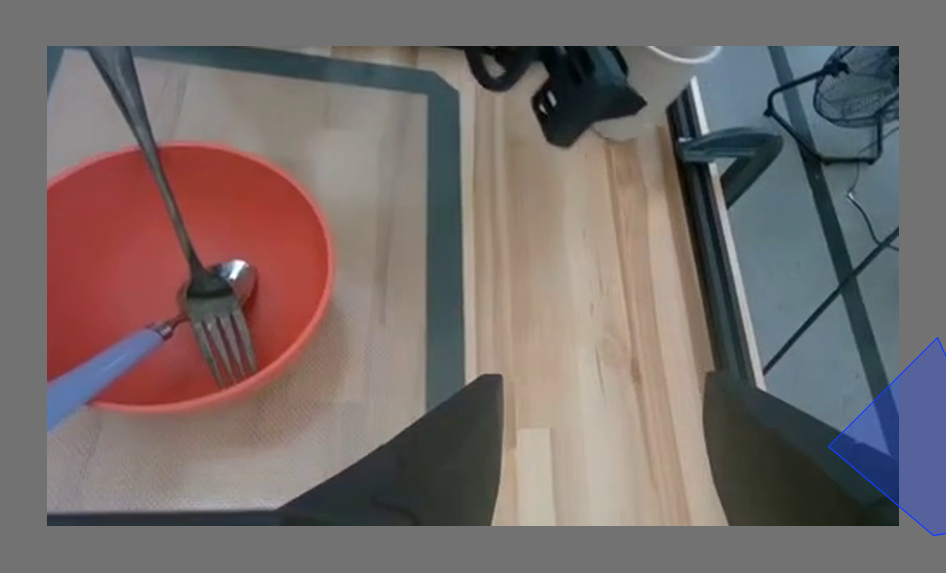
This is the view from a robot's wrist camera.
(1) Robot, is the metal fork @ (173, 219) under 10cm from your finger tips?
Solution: No
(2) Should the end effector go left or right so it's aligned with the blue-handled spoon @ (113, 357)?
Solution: Left
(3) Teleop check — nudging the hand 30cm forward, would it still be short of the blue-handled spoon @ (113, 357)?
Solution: No
